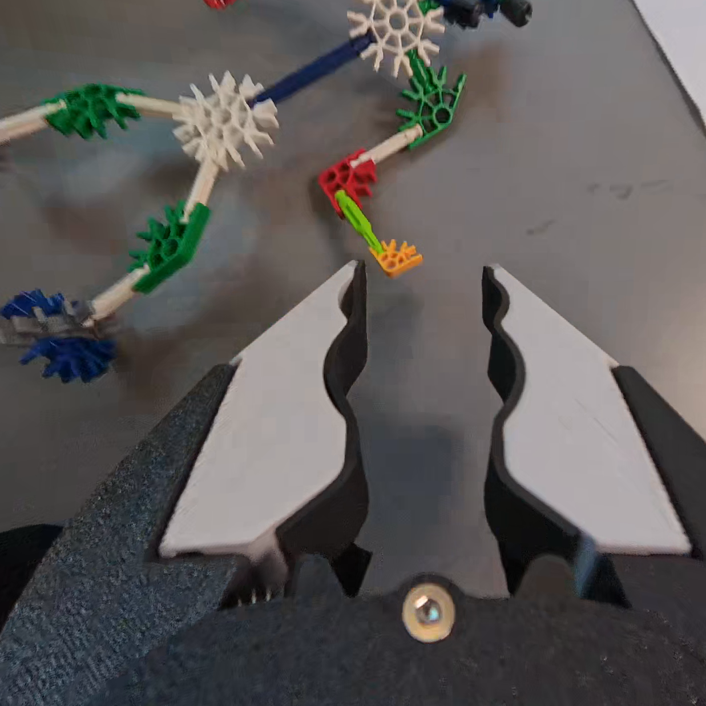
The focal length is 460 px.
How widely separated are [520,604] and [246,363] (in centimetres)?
6.8

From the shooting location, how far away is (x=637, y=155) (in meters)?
0.17

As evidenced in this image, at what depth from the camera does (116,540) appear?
0.07m

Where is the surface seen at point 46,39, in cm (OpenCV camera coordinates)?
(-14.2, -15.0, 23.5)

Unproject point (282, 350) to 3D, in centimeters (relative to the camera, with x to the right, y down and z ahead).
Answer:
(-1.4, -0.1, 10.2)

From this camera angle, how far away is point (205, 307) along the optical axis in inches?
7.86

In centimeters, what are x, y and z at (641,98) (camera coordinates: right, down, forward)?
(12.3, -10.9, 17.1)

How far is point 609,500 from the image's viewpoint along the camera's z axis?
0.212ft

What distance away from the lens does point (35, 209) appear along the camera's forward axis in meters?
0.22

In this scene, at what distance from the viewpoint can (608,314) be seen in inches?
6.46

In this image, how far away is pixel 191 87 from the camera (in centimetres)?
19.9

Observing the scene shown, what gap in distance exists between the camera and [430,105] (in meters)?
0.18

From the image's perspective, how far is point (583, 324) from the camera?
166 millimetres

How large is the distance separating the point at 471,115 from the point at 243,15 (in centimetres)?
12.0
